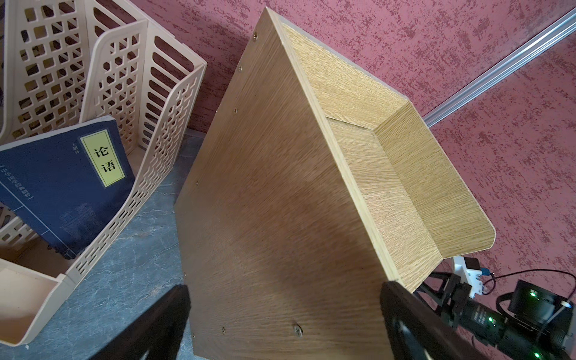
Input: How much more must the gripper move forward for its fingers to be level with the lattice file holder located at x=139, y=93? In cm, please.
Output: 29.7
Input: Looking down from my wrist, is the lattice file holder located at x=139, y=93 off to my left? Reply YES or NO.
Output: YES
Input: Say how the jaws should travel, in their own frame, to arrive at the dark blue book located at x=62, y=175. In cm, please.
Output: 28.9 to the left, 2.6 down and 17.2 forward
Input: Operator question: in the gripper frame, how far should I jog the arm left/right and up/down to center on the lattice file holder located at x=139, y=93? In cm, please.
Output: 24.3 to the left and 5.5 up
